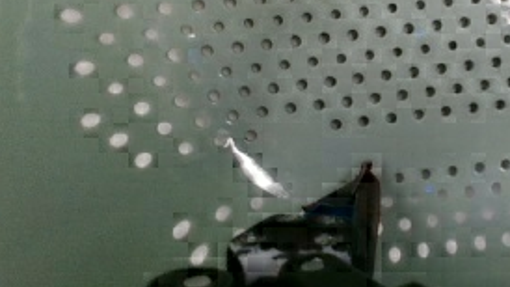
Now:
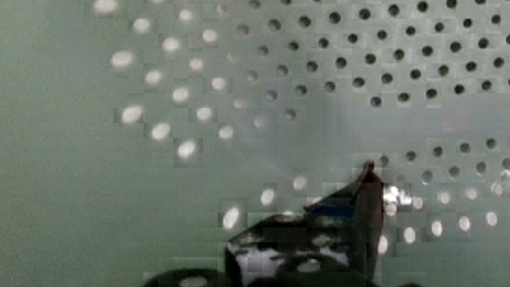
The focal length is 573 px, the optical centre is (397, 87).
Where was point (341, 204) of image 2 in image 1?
on the gripper
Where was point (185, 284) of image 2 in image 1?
on the gripper
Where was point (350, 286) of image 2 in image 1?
on the gripper
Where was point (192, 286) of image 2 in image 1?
on the gripper
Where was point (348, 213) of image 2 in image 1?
on the gripper
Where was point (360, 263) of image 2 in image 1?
on the gripper
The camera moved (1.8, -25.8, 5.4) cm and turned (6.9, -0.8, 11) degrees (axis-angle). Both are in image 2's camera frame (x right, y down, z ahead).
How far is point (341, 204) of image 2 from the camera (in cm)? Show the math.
In image 1: it moves with the camera, so can't triangulate
Estimated depth ≈ 13.3 cm
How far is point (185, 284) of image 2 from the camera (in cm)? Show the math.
In image 1: it moves with the camera, so can't triangulate
Estimated depth ≈ 9.7 cm
